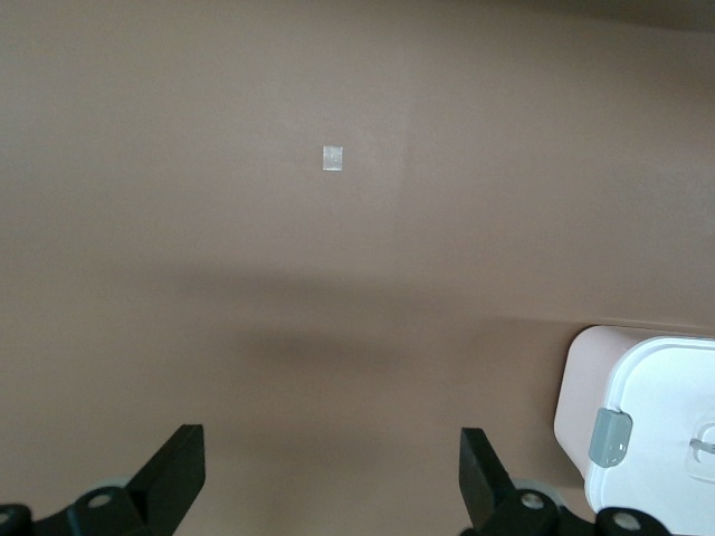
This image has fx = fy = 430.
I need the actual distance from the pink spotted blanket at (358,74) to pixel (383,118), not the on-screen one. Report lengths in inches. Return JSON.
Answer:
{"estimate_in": null}
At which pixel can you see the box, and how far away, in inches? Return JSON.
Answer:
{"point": [626, 413], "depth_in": 19}
